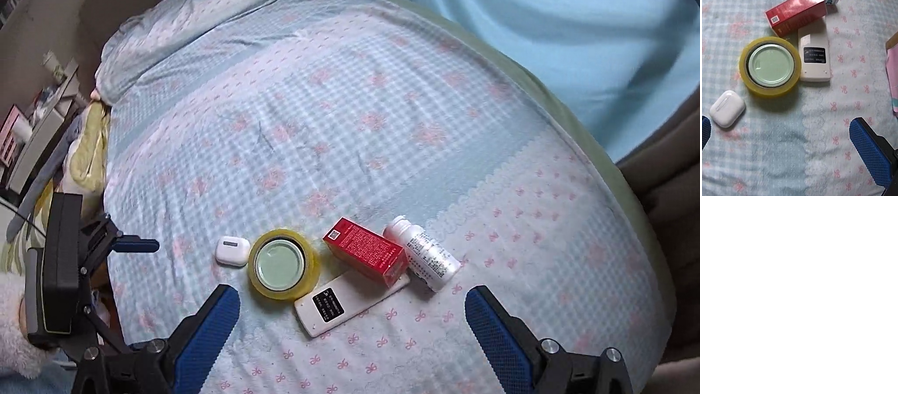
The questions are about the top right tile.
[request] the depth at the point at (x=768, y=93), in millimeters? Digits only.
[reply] 235
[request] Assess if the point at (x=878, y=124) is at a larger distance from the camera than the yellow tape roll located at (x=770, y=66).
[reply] yes
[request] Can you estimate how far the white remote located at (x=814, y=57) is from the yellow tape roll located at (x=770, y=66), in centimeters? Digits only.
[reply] 8.2
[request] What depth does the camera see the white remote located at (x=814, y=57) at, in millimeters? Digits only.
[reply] 277
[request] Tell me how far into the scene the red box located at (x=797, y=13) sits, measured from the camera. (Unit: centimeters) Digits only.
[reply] 24.6
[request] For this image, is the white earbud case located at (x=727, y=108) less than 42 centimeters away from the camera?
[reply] yes
